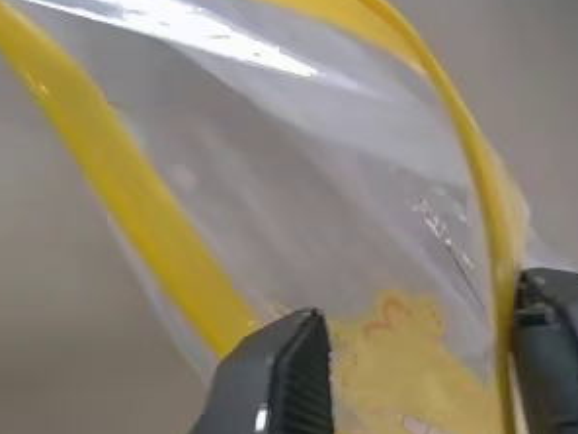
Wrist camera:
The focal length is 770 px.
Operator: Under 200 mm from the camera, the surface at <520, 313>?
A) Yes B) No
Robot: A
Operator: Under 76 mm from the camera, the surface at <225, 122>?
A) Yes B) No
Robot: B
Operator: Under 230 mm from the camera, the surface at <463, 120>?
A) Yes B) No
Robot: A
Operator: Under 60 mm from the camera, the surface at <319, 401>?
A) No B) Yes
Robot: A
